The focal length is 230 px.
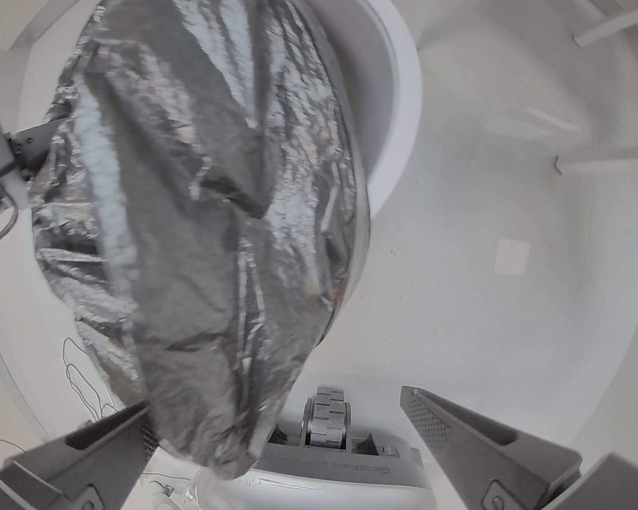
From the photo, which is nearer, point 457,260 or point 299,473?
point 299,473

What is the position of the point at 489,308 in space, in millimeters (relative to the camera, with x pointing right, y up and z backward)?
(316, -91, -371)

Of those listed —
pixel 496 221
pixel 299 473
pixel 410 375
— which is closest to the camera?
pixel 299 473

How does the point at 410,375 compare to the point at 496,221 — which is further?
the point at 410,375

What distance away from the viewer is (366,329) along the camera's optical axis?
0.389m

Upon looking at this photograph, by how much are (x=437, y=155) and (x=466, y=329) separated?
304 millimetres

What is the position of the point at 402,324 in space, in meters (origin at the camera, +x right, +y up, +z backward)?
(0.147, -0.118, -0.384)

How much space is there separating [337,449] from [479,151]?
1.658ft

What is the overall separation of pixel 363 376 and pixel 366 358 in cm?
4.2

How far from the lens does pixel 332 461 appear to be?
0.241m

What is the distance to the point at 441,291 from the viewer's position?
0.368 m

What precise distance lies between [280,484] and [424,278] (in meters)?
0.365

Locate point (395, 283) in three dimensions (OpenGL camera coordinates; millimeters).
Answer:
(125, -45, -369)

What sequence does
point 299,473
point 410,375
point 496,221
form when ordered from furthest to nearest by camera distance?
point 410,375
point 496,221
point 299,473

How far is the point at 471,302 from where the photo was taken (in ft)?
1.213

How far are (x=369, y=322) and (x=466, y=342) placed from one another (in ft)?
0.657

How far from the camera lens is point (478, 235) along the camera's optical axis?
0.346 m

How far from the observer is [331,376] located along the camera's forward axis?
41.3 cm

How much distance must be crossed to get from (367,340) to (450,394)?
248mm

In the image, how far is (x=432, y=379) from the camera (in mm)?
408

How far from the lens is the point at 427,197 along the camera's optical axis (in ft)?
1.111

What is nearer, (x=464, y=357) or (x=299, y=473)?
(x=299, y=473)

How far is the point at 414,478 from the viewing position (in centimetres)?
22.9
